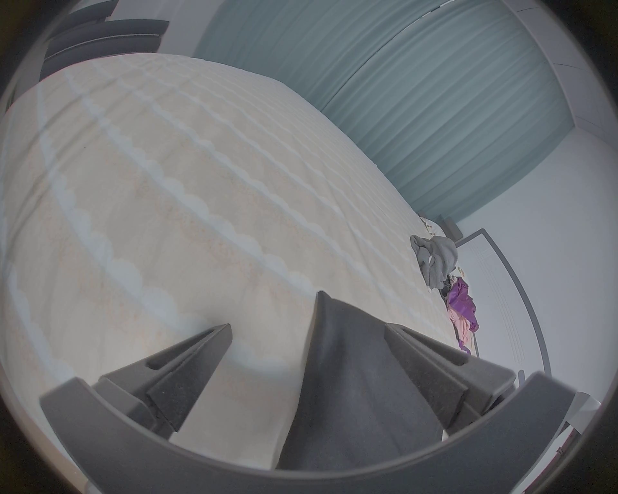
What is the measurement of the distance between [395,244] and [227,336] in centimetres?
41.0

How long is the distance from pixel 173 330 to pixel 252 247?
86mm

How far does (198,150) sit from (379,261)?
0.31 meters

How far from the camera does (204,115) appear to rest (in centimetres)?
18.0

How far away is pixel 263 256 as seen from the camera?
0.14 m

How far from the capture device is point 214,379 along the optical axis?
0.07 metres

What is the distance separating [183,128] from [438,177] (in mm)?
1783

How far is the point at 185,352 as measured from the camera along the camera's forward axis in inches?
2.15

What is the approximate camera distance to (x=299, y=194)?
8.82 inches

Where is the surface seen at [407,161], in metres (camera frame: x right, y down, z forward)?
(0.874, -0.748, 1.225)

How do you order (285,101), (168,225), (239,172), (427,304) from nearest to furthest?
(168,225), (239,172), (427,304), (285,101)

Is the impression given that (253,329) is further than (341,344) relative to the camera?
No

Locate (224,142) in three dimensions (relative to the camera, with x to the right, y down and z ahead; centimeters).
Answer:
(-10.7, -13.5, 18.1)

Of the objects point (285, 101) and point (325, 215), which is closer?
point (325, 215)

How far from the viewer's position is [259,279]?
13.0 cm

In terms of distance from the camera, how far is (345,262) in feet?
0.70

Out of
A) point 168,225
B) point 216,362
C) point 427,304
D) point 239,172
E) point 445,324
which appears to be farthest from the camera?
point 445,324

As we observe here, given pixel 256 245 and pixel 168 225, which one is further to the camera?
pixel 256 245

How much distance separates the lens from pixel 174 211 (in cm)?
10.8

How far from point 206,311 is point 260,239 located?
0.253 ft

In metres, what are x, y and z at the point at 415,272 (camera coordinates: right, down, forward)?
(0.289, 0.067, 0.400)

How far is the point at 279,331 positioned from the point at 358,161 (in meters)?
0.72

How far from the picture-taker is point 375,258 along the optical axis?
0.28m
